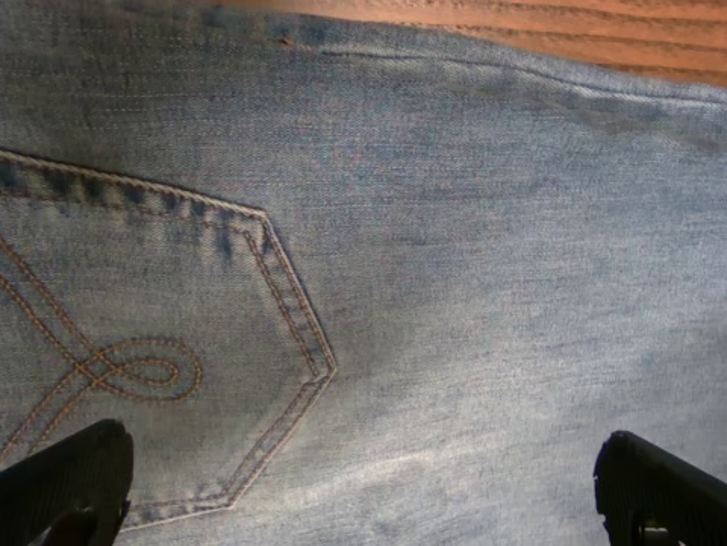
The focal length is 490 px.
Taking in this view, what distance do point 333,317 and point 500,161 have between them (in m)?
0.079

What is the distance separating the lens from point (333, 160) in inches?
6.10

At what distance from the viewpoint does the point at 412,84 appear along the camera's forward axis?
152 mm

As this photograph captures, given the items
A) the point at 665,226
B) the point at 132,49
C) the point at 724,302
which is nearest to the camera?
the point at 132,49

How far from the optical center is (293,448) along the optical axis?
190 mm

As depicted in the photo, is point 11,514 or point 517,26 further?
point 517,26

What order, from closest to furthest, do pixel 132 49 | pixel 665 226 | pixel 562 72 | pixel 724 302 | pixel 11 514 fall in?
pixel 11 514
pixel 132 49
pixel 562 72
pixel 665 226
pixel 724 302

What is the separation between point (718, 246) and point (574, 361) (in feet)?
0.247

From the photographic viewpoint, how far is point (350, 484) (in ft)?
0.663

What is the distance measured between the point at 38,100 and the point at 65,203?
0.029 meters

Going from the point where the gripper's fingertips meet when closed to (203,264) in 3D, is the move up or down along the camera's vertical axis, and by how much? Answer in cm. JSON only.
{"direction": "up", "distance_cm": 3.7}

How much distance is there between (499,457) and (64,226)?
7.41 inches

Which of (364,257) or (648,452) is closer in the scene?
(648,452)

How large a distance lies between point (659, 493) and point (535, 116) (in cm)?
12.4

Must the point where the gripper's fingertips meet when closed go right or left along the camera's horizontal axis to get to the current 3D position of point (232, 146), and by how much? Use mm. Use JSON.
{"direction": "left", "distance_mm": 39}

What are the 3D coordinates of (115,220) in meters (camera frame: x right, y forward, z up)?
(-0.074, 0.148, 0.016)

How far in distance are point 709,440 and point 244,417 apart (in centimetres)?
22.6

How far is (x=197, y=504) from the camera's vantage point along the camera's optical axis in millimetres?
191

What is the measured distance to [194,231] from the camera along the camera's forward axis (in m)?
0.154

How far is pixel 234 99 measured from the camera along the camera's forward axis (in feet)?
0.469

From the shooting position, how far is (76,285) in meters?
0.152

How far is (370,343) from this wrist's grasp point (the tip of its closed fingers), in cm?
8.6

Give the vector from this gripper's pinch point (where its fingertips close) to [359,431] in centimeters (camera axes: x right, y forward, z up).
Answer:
(-0.1, 9.9, -2.8)

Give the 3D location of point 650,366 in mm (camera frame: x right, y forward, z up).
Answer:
(127, 214, -41)

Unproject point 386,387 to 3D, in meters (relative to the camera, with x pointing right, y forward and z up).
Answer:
(0.009, 0.189, -0.044)

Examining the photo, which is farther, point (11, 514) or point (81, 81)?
point (81, 81)

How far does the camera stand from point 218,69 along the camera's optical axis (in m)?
0.139
